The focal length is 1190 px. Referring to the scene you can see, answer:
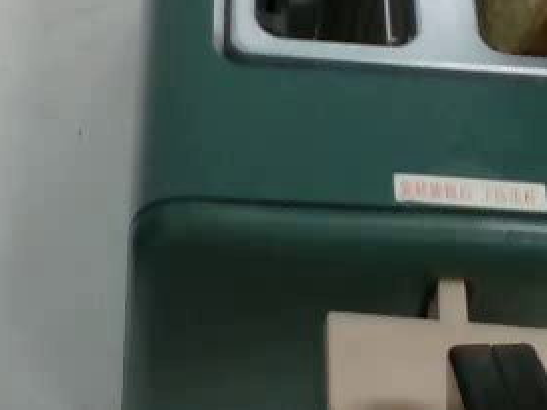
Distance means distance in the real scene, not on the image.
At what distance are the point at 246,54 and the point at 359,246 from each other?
0.049 meters

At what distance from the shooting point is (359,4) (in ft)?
1.056

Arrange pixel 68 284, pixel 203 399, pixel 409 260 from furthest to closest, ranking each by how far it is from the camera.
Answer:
pixel 68 284
pixel 203 399
pixel 409 260

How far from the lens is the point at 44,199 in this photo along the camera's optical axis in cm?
41.9

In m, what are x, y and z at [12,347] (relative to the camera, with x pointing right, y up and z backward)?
(-0.084, -0.046, -0.385)

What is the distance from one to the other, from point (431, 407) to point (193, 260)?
54mm

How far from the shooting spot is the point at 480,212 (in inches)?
9.15

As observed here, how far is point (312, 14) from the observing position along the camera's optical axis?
0.376m

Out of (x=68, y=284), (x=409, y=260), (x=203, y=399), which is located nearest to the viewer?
(x=409, y=260)

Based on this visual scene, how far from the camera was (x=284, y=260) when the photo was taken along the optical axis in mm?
232

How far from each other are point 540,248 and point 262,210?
0.055 m

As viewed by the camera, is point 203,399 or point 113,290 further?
point 113,290

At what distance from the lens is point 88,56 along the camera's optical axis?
1.504 ft

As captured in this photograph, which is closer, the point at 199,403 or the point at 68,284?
the point at 199,403

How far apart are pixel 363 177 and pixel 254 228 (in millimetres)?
24

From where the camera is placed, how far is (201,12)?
0.256 metres

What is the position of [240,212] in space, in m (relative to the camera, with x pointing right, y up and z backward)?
(-0.006, -0.002, -0.228)

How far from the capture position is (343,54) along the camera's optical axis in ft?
0.824

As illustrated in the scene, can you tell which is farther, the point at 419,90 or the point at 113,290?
the point at 113,290

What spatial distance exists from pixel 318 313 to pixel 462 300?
1.23 inches

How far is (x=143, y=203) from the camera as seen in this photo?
0.764ft

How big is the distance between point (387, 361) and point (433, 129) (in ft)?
0.170

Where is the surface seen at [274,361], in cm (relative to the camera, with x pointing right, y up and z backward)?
(0.0, -3.5, -26.5)
